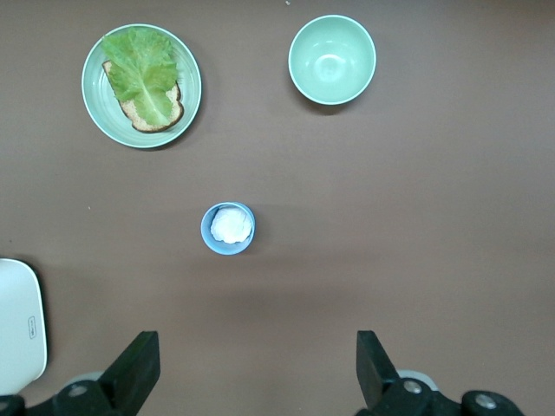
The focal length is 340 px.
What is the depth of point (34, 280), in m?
0.599
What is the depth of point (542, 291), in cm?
60.4
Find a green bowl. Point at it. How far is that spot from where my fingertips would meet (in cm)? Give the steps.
Where the fingertips would meet: pixel (259, 338), depth ≈ 16.4 cm
Green bowl: pixel (332, 52), depth ≈ 55.1 cm
Forward = object depth - fingertip depth = 55.1 - 16.4 = 38.7 cm
Right of the fingertips ≈ 9.7 cm
Down from the fingertips ≈ -32.5 cm
Straight-line distance = √(forward² + right² + down²) = √(38.7² + 9.7² + (-32.5)²) = 51.5 cm
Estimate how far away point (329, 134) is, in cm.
58.2
